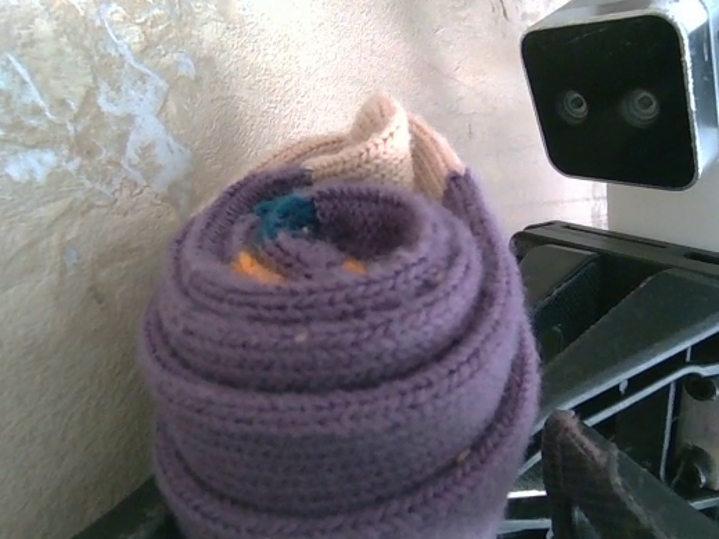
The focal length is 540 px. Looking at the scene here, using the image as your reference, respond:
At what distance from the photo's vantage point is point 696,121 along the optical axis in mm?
110

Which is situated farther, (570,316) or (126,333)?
(570,316)

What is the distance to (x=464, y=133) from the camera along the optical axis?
0.663ft

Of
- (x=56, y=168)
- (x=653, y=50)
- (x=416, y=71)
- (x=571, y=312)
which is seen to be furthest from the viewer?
(x=416, y=71)

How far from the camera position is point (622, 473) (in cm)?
6.6

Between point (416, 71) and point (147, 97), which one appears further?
point (416, 71)

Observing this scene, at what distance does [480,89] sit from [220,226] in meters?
0.177

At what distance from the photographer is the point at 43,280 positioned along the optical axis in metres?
0.075

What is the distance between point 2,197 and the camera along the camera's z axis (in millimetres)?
71

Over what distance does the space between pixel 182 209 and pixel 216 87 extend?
0.025 meters

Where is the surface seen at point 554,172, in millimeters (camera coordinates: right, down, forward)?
(116, -57, 313)

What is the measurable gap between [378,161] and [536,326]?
7.1 centimetres

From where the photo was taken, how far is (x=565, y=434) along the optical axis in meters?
0.077

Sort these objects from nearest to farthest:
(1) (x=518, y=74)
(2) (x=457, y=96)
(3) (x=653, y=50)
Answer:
(3) (x=653, y=50), (2) (x=457, y=96), (1) (x=518, y=74)

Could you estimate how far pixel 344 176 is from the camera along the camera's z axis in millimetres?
75

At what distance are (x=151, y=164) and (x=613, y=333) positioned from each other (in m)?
0.094

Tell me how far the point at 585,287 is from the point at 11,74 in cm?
12.6

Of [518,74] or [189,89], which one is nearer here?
[189,89]

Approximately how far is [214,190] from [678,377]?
0.097 meters

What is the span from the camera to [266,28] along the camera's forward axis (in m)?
0.114

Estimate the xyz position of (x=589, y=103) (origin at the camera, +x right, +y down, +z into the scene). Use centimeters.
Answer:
(5.6, -4.0, 12.7)

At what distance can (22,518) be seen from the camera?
0.071 meters

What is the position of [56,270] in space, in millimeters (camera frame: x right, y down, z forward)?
(-42, 0, 76)
